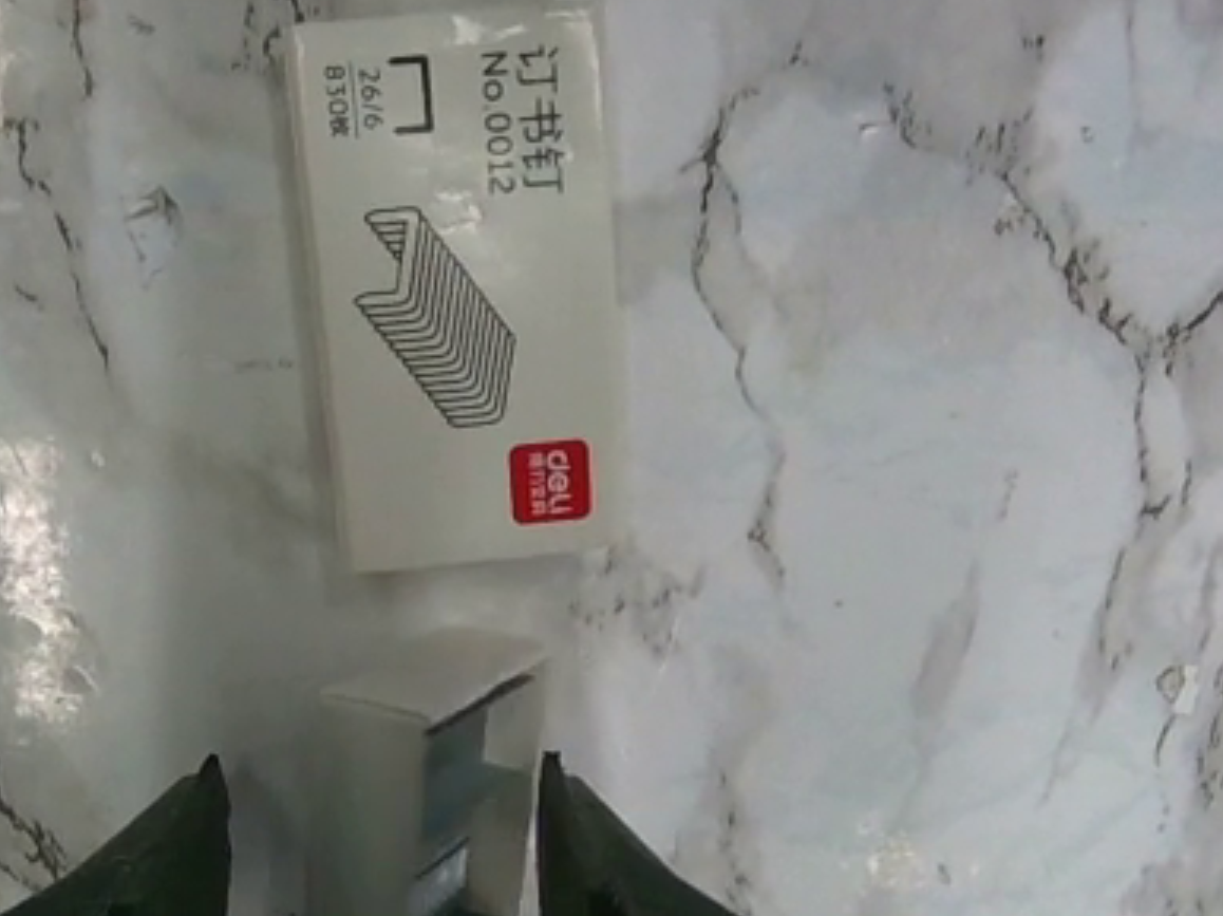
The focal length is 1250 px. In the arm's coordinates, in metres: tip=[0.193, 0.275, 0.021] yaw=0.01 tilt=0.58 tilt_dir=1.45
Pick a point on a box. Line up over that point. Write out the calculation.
Box: pixel (445, 128)
Where the gripper would land: (378, 804)
Error right in the image: about 0.008 m
Error up in the image: about 0.074 m
Image right, in the arm's axes = (cos(yaw), sin(yaw)) = (cos(0.01), sin(0.01)) = (1.000, 0.010)
Image up, in the arm's axes = (-sin(yaw), cos(yaw)) = (-0.010, 1.000)
Move = error right * image right + error up * image up = 0.008 * (1.000, 0.010) + 0.074 * (-0.010, 1.000) = (0.007, 0.074) m
Target = tip + move = (0.193, 0.275) + (0.007, 0.074) = (0.200, 0.349) m
Length of the move = sqrt(0.007^2 + 0.074^2) = 0.074 m
Lined up to begin with (within 0.02 m)? 0.074 >= 0.02, so no
